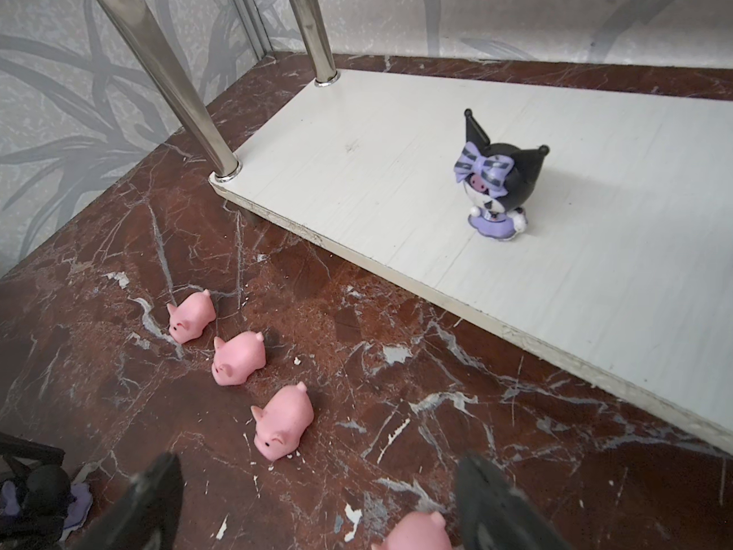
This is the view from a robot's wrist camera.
Prompt: Give me the range from the camera to the black horned figurine @ <499, 180>. I need it in millimeters. No need to be exact.
Response: 203

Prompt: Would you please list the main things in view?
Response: Pink pig toys, black-and-purple figurines, white board, metal legs, marbled surface, patterned wall, gripper fingers.

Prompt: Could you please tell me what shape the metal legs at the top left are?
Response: They are long, straight cylinders.

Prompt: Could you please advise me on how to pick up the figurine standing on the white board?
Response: Grip it gently around its sides and lift it straight up, taking care not to catch its pointed ears.

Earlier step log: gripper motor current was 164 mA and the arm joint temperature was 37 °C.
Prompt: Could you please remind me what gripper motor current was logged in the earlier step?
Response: The logged gripper motor current was 164 mA.

